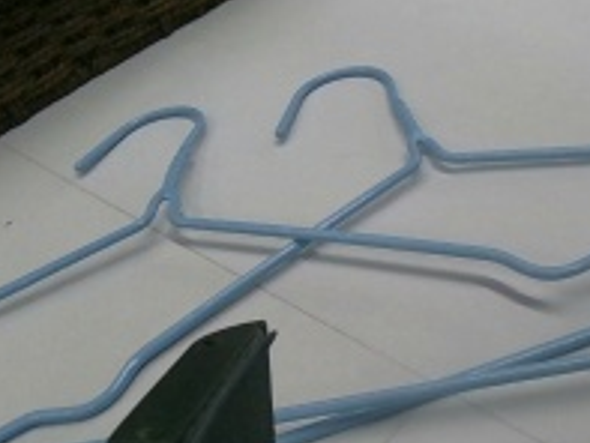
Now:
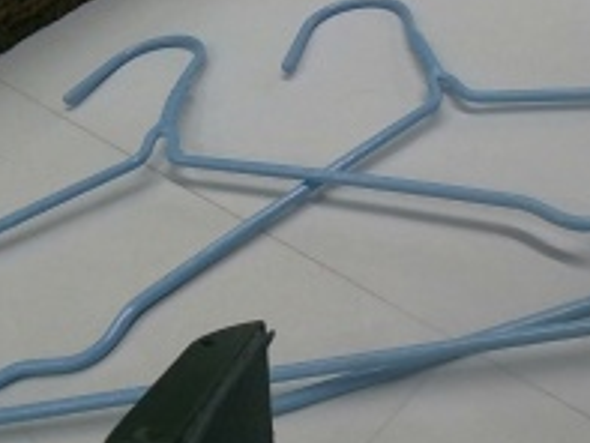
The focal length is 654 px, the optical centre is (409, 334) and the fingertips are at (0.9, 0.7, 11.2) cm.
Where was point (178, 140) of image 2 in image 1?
[179, 204]
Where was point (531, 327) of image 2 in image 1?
[503, 369]
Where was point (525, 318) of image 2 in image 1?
[498, 361]
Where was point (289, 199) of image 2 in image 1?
[281, 255]
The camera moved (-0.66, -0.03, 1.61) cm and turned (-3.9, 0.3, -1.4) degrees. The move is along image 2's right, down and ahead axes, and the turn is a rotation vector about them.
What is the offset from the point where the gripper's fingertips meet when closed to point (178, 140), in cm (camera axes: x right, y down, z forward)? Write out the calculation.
Same point in image 1: (179, 204)
Lens distortion: small, but there's too little parallax to triangulate reliably
Estimated depth ≈ 24.9 cm
Right of the camera = (x - centre x) · depth / focal length = (178 - 409) · 24.9 / 654 = -8.8 cm
Down from the camera = (y - centre y) · depth / focal length = (140 - 334) · 24.9 / 654 = -7.4 cm
Offset = (right, down, depth) - fingertips = (-8.8, -7.4, 24.9) - (0.9, 0.7, 11.2) = (-9.7, -8.1, 13.7) cm
Would closing now pinch that exact spot? no
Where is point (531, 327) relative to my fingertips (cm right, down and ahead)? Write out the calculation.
Same point in image 1: (503, 369)
Lens distortion: small
Without the rotation = (503, 369) rotated by (3.9, -0.3, 1.4) degrees = (499, 327)
Parallax in x = 499 - 531 = -32 px
Pixels from centre = 499 - 409 = 90 px
Depth = (focal length · move right - pixels from centre · move ahead) / parallax = (654 · (-0.66) - 90 · 1.61) / (-32) = (-431.64 - 144.9) / (-32) = -576.54 / (-32) = 18.0 cm
Right of the camera = (x - centre x) · depth / focal length = (531 - 409) · 18.0 / 654 = 3.4 cm
Down from the camera = (y - centre y) · depth / focal length = (327 - 334) · 18.0 / 654 = -0.2 cm
Offset = (right, down, depth) - fingertips = (3.4, -0.2, 18.0) - (0.9, 0.7, 11.2) = (2.5, -0.9, 6.8) cm
Would closing now pinch that exact spot? no
